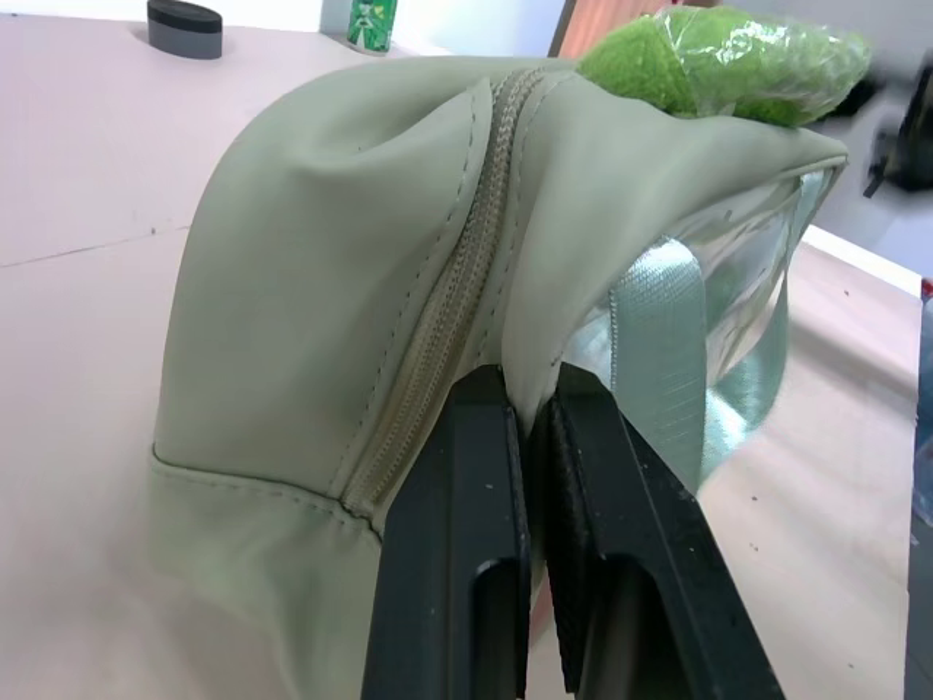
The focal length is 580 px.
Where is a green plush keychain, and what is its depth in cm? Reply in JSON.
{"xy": [694, 61], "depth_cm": 11.0}
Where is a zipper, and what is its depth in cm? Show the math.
Pixel: (426, 378)
Edges: (370, 515), (536, 68)
Size in pixels = √((536 − 370)² + (515 − 68)²) = 477 px
Physical size ≈ 8.9 cm
Depth = focal length × physical size ÷ size in pixels = 580 × 8.9 ÷ 477 = 10.8 cm
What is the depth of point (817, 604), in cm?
22.9
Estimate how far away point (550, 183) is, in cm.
9.0
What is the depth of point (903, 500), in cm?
30.8
